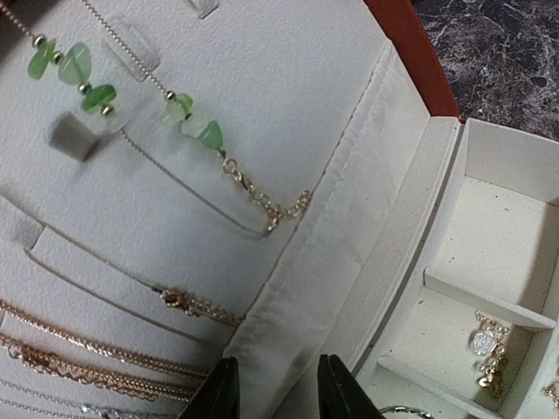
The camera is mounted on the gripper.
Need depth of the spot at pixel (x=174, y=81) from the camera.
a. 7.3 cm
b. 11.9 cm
a
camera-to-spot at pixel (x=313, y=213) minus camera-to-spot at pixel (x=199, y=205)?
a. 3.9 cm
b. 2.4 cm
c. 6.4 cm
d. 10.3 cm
b
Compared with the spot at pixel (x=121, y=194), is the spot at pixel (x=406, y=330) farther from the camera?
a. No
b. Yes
b
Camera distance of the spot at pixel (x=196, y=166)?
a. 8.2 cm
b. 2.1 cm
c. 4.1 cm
a
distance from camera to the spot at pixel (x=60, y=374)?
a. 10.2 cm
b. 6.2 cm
b
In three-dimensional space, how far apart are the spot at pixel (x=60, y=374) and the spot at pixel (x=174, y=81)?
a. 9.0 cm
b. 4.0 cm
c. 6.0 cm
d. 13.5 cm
a
